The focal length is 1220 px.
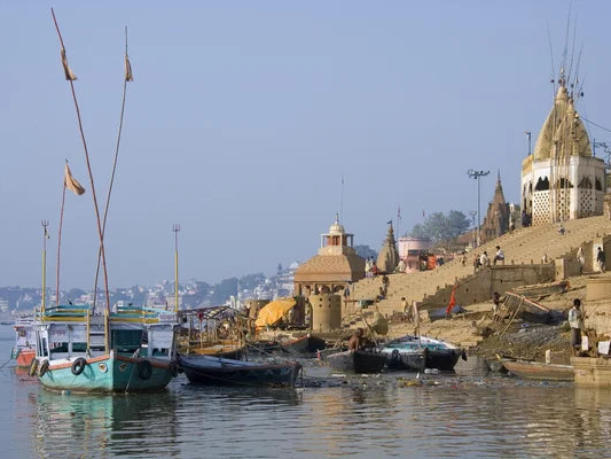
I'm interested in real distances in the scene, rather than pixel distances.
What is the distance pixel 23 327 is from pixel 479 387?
19853mm

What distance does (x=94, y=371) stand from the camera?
2664cm

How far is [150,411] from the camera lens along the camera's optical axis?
79.6ft

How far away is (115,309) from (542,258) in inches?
863

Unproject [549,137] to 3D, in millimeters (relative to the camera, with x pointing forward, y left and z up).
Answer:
(64720, -12995, 4911)

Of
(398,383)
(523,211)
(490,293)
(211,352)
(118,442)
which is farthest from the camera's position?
(523,211)

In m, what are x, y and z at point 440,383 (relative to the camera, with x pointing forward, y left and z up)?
(29.24, -3.25, -3.71)

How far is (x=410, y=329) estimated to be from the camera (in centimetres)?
4321

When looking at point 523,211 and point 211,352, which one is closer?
point 211,352

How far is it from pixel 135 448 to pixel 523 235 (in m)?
39.9

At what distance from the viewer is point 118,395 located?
26.7 m

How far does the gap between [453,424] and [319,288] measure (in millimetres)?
52611

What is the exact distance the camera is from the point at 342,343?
1580 inches

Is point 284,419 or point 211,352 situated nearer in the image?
point 284,419

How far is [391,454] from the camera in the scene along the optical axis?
17685mm

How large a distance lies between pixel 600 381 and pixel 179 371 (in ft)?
37.1

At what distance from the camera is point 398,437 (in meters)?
19.5

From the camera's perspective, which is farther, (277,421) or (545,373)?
(545,373)

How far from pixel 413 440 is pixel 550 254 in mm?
30510

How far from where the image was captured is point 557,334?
33952 millimetres

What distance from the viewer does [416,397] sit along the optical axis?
26.1m

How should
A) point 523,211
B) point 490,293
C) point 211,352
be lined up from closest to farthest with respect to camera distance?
point 211,352 < point 490,293 < point 523,211

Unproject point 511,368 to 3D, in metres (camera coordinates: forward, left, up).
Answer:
(29.68, -5.03, -3.40)
